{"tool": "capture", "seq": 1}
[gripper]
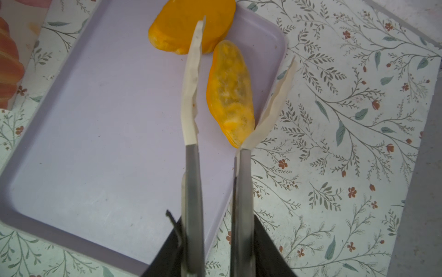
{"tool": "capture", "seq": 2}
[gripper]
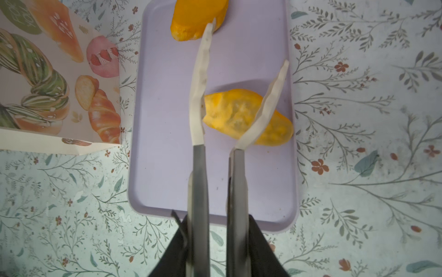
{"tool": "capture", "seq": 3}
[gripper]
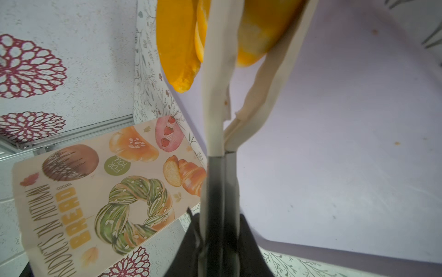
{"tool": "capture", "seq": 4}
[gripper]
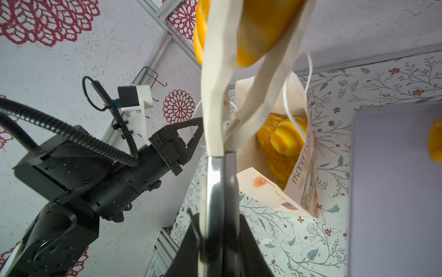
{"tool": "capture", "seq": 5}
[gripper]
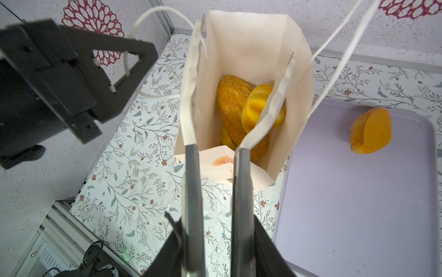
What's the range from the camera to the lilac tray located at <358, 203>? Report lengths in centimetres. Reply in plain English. That's 32.6 centimetres.
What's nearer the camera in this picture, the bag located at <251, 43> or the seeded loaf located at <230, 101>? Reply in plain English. Should be the bag.
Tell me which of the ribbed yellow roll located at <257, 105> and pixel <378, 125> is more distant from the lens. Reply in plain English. pixel <378, 125>
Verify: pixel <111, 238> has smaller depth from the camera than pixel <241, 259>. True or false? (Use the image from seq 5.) false
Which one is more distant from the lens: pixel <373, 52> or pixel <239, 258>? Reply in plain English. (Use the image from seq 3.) Pixel <373, 52> is deeper.
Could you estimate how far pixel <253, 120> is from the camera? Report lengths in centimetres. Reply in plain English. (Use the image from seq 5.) Somewhere near 24.0 centimetres.
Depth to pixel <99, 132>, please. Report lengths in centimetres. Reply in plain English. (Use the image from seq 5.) That's 11.4 centimetres.
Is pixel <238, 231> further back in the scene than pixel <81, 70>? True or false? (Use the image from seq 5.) false
